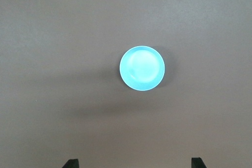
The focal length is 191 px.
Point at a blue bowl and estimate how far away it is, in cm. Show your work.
Pixel: (142, 68)
Edge pixels: (119, 68), (165, 68)
Size in pixels = 165 − 119 = 46 px
True size ≈ 12.8 cm
Depth = focal length × true size / size in pixels = 191 × 12.8 / 46 = 53.1 cm
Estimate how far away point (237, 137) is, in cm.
60.3
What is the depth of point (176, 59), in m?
0.54
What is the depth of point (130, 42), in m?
0.53
